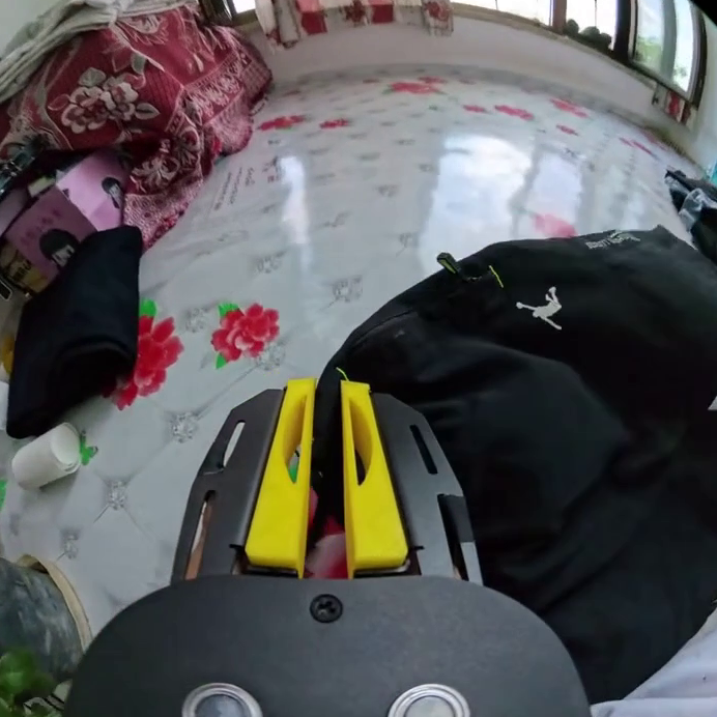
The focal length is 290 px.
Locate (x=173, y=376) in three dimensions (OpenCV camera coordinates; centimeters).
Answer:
(-20.2, 1.7, 27.8)

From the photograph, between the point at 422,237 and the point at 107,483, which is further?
the point at 422,237

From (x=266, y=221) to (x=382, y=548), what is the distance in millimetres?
447

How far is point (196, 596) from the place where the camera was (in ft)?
0.127

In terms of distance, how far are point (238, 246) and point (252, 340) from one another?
0.172 meters

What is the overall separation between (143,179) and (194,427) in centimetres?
49.5

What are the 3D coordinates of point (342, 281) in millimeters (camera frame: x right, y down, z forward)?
(-17, -88, 326)

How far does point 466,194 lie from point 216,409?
465 mm

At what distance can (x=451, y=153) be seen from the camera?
19.23 inches

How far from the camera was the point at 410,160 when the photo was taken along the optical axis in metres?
0.474

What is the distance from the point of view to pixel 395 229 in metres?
0.368

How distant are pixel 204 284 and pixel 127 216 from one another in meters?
0.257

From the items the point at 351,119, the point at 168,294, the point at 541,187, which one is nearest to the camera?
the point at 168,294

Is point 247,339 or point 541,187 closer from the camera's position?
point 247,339

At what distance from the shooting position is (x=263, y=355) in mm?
283

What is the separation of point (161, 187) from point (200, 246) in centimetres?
23.8

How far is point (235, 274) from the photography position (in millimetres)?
346

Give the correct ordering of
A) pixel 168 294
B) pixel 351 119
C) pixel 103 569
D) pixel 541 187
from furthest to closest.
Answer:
pixel 351 119
pixel 541 187
pixel 168 294
pixel 103 569

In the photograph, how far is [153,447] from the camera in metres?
0.240

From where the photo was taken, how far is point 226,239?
38.6 centimetres

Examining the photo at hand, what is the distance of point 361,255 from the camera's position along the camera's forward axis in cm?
34.6

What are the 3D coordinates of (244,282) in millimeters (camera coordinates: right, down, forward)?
(-140, -96, 337)

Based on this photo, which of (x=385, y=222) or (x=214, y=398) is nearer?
(x=214, y=398)
